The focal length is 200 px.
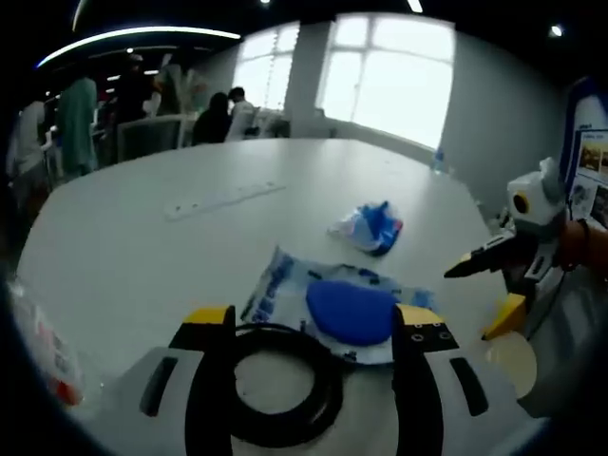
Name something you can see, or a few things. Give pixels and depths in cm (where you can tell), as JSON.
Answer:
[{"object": "white table", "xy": [171, 238], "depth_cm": 24.3}, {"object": "blue tissue pack", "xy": [370, 226]}, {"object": "plastic bottle", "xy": [43, 351]}, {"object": "black cable coil", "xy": [280, 394]}, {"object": "paper cup", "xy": [513, 361]}]

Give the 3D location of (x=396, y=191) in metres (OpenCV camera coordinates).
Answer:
(0.279, -0.107, 0.618)

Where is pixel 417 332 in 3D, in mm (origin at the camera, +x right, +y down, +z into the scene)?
(51, 52, 77)

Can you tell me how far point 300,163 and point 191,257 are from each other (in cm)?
54.9

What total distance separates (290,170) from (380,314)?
0.51 metres

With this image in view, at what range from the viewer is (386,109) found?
202.5 centimetres

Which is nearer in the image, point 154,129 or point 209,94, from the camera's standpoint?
point 154,129

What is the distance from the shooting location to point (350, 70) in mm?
2062

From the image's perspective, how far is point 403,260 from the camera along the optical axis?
297mm

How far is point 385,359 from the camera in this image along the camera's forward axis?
0.471ft

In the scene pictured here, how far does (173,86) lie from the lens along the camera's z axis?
3.602ft

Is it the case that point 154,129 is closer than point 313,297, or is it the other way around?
point 313,297

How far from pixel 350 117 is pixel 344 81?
21.24 inches

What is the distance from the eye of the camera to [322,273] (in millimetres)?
233

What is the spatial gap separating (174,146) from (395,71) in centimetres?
240.3

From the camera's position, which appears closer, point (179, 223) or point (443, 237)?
point (179, 223)

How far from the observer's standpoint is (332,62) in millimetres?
2133

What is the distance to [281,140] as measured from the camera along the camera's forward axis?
3.737 feet
